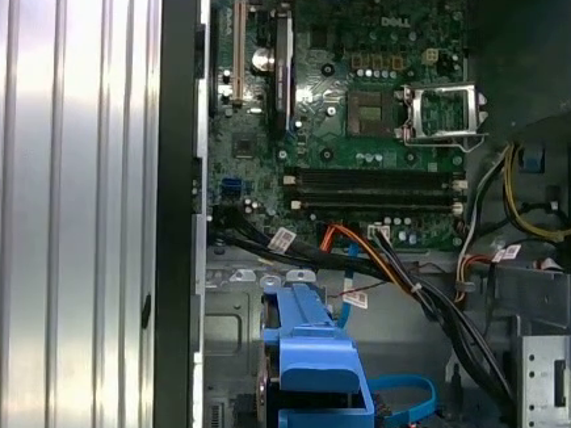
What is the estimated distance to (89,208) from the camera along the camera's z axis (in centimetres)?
44.4

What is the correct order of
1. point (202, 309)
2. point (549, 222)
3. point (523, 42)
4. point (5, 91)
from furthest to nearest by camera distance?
point (549, 222) > point (5, 91) > point (523, 42) > point (202, 309)

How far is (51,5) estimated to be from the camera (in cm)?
44.9

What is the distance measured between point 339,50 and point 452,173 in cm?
14.6

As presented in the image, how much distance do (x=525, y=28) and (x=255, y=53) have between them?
21.3cm

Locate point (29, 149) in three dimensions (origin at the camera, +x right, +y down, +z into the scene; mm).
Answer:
(-220, -56, 441)

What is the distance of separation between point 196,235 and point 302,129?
0.645 ft

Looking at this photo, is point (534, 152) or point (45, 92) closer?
point (45, 92)

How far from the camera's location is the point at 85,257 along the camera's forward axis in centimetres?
44.2

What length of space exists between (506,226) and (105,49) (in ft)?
1.292

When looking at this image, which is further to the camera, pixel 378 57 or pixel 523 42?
pixel 378 57

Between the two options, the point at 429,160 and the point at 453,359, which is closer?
the point at 453,359

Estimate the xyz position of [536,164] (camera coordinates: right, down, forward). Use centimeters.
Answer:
(23.3, -4.6, 48.7)

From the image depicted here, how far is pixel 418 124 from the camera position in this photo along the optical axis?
1.498ft

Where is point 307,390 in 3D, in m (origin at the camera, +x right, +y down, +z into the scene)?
(0.005, 0.040, 0.119)

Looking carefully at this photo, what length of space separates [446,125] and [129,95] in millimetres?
283

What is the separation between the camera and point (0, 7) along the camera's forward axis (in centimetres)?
44.4

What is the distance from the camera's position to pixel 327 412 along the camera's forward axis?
11.8 cm

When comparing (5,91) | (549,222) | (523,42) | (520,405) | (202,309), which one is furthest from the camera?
(549,222)

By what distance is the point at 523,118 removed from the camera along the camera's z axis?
0.393m

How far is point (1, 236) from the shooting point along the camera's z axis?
435 millimetres

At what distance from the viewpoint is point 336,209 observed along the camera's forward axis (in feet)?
1.459

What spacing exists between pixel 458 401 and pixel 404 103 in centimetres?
27.0
